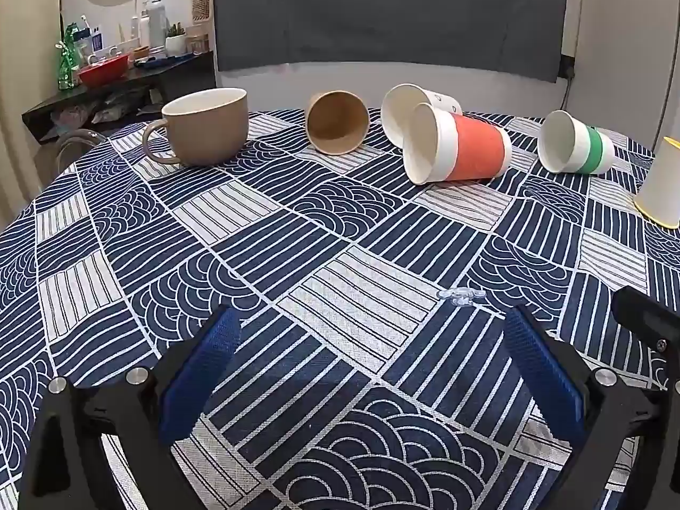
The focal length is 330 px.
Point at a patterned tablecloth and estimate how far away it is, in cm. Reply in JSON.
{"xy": [350, 241], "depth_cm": 23.1}
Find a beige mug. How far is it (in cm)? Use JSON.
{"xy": [206, 126], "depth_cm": 28.6}
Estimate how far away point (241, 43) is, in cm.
86.0
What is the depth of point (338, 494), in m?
0.10
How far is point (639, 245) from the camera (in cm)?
23.4
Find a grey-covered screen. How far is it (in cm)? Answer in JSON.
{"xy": [392, 11], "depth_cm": 83.4}
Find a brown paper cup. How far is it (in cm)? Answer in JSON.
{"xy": [338, 123], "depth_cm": 36.2}
